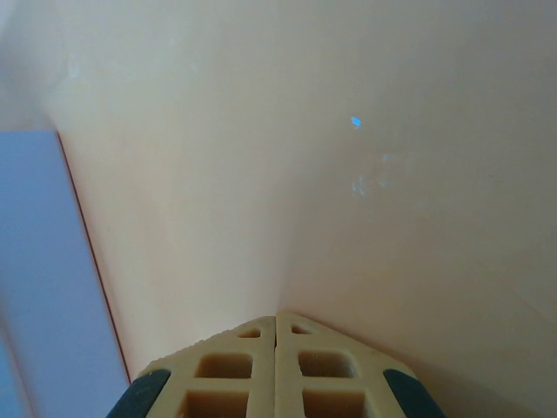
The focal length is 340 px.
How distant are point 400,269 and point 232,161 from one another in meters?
0.050

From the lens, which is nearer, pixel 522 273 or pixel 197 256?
pixel 522 273

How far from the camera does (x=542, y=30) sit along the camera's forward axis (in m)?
0.049

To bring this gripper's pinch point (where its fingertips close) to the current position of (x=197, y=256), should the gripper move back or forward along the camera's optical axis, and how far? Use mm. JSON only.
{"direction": "forward", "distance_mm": 18}

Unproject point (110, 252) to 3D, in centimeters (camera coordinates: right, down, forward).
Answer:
(-7.3, 2.0, 15.0)

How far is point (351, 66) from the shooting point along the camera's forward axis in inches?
2.66

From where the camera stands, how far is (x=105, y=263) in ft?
0.514

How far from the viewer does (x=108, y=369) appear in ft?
0.551

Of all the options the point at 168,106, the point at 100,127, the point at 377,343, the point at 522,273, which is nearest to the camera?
the point at 522,273

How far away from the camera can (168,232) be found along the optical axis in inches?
4.69

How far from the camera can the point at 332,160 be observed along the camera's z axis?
0.245 ft

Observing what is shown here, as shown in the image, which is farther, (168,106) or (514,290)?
(168,106)

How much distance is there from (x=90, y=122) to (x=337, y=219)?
11.2 cm

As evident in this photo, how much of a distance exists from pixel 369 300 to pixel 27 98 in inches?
7.40

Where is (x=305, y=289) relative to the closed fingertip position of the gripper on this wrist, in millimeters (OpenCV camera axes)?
(7, -13, -7)

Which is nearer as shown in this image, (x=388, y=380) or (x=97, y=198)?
(x=388, y=380)

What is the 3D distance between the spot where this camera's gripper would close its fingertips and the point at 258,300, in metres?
0.010

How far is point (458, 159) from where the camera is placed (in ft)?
0.195

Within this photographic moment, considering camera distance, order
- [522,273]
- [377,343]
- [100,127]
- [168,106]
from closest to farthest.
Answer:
[522,273] < [377,343] < [168,106] < [100,127]

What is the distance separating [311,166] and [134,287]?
0.104 m

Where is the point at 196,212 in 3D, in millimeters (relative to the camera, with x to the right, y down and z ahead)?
(-25, 2, 107)

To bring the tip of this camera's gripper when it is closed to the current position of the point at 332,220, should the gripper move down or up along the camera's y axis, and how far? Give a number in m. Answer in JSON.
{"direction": "up", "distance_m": 0.031}

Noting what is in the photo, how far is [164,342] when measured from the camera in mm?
139

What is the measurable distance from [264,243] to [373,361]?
0.130 ft

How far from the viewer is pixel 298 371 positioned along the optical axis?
0.064 meters

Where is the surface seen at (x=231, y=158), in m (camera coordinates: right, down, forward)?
(-0.012, -0.013, 0.093)

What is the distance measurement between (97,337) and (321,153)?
0.151 meters
